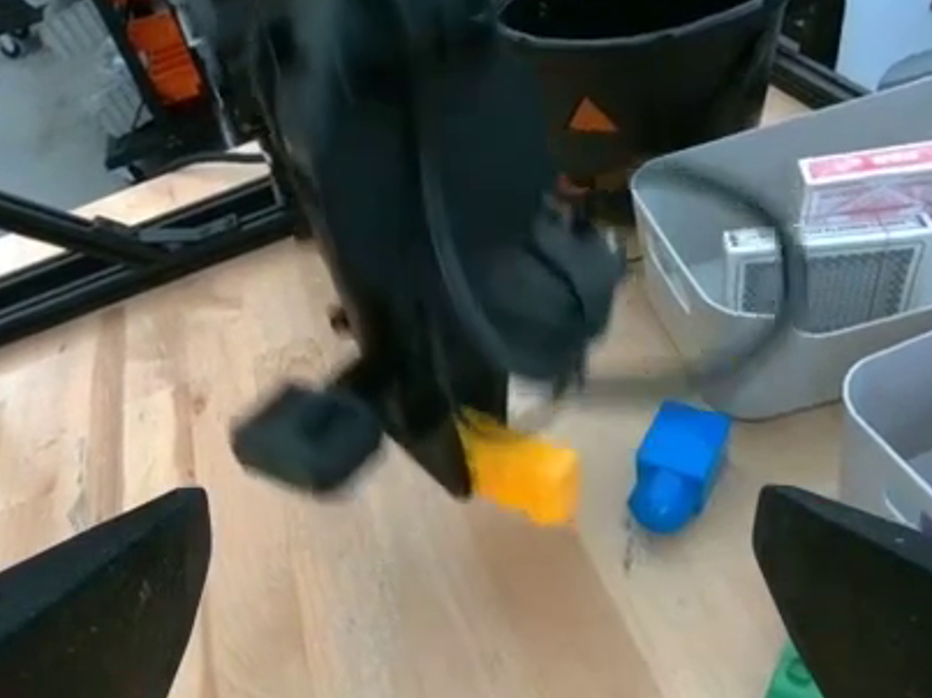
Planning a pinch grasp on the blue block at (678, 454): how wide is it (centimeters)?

In reality, the blue block at (678, 454) is 3.3 cm wide.

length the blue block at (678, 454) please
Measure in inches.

The estimate for the length of the blue block at (678, 454) is 2.4 in.

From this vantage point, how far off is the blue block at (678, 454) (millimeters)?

The estimated depth of the blue block at (678, 454) from the camera is 337 mm.

